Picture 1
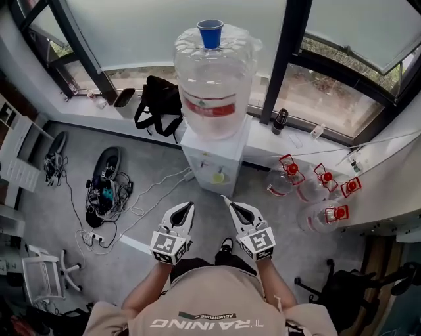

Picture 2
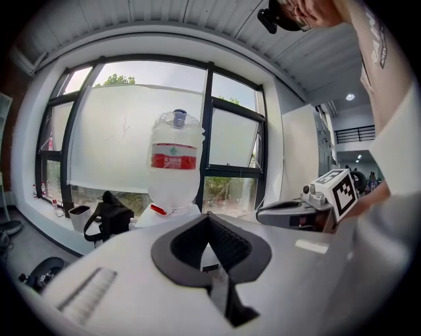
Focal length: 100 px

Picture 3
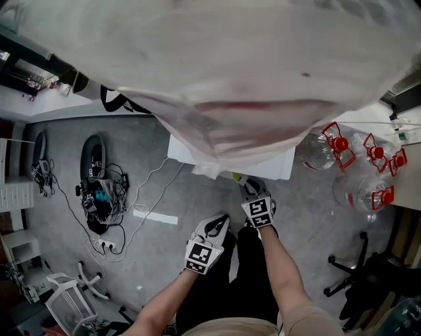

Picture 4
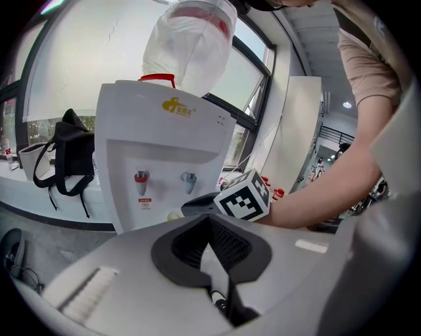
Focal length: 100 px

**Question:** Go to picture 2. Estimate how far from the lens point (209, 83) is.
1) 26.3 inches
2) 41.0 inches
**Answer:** 2

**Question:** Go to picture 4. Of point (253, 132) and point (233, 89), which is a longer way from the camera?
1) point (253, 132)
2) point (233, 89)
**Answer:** 1

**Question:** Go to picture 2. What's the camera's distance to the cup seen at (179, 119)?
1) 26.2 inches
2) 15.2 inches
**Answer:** 2

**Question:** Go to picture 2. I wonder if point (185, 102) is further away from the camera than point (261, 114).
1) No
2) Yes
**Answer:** 1

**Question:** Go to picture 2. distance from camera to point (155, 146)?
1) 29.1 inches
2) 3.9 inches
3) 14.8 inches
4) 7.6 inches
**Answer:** 3

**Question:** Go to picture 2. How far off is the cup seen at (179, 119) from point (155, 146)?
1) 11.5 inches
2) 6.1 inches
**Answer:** 2

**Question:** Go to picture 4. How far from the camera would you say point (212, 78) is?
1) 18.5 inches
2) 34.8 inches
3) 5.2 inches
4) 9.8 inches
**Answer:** 4

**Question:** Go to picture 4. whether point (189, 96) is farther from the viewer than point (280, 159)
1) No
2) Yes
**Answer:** 1

